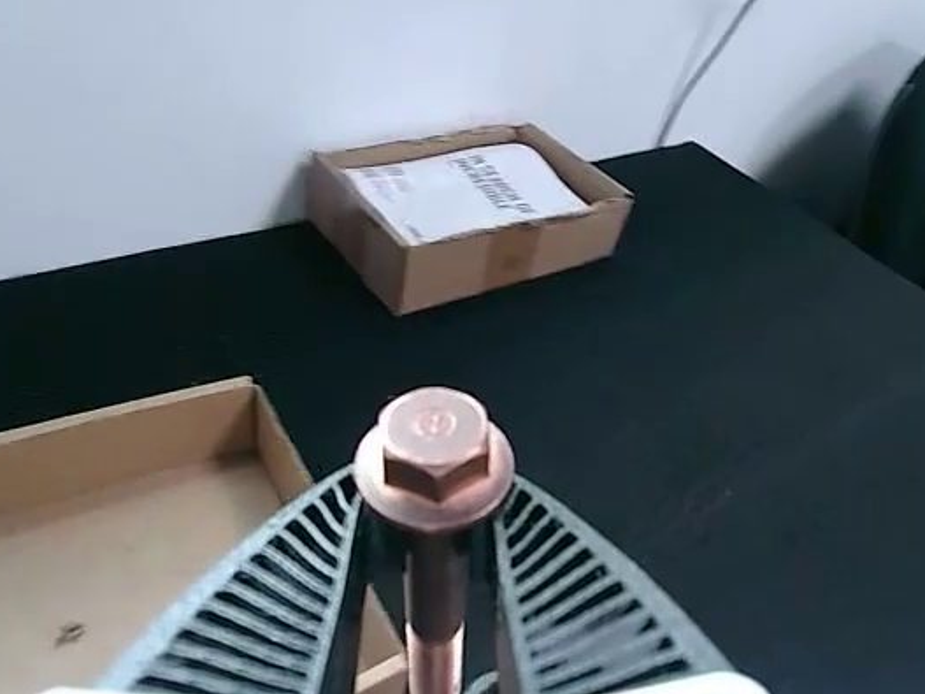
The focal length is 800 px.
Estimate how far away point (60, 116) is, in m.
0.396
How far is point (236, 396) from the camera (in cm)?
34.7
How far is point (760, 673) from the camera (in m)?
0.343
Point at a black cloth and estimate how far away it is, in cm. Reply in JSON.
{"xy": [836, 468], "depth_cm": 45.6}
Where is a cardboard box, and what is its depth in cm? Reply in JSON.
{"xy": [415, 278], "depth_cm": 45.5}
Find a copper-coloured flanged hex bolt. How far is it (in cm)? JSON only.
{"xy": [434, 464], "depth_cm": 10.2}
